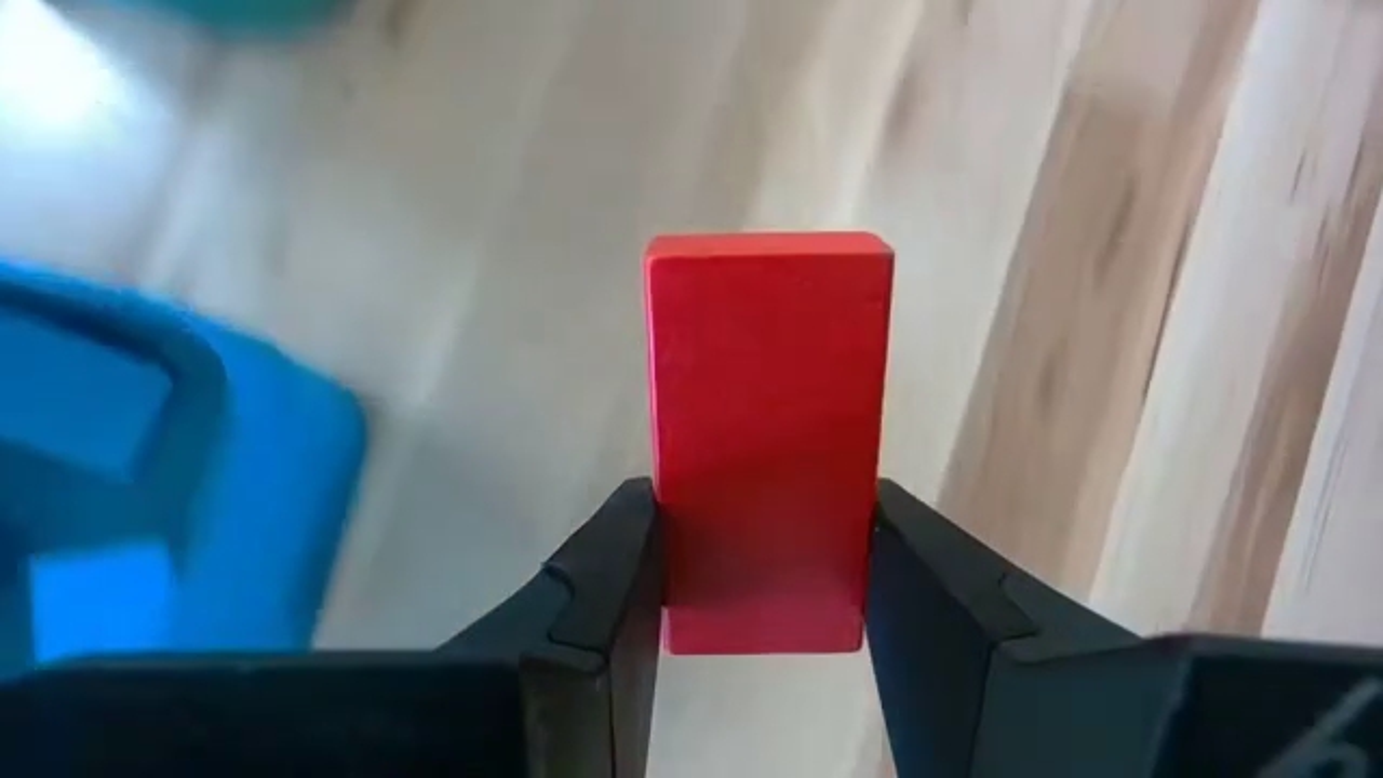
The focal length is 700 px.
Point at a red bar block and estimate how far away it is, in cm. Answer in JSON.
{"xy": [766, 301], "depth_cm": 8.1}
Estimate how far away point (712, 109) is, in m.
0.189
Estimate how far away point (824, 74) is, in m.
0.190
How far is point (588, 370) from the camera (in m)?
0.183
